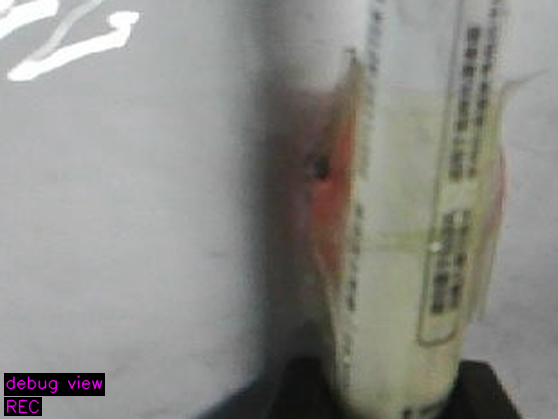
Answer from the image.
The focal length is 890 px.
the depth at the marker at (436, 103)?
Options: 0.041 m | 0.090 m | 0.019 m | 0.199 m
0.090 m
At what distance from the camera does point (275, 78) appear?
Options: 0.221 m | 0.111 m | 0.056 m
0.111 m
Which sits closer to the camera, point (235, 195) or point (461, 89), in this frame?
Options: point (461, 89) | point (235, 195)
point (461, 89)
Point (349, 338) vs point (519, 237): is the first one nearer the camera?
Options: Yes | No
Yes
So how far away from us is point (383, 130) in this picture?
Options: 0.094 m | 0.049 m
0.094 m
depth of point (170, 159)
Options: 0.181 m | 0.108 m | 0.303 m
0.108 m
